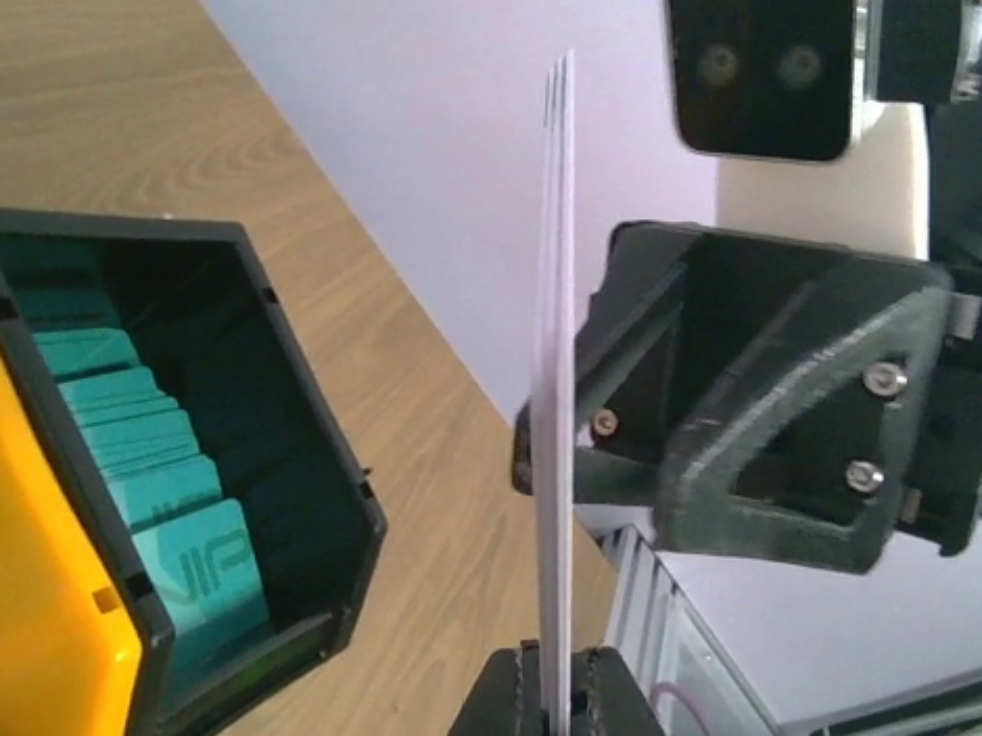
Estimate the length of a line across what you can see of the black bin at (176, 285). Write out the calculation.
Real span: about 18.0 cm
Edge pixels: (116, 218), (259, 699)
Span in pixels = sqrt((259 - 116)^2 + (699 - 218)^2) = 502 px
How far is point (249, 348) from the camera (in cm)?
33.6
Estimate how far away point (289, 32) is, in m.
0.566
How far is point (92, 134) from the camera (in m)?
0.398
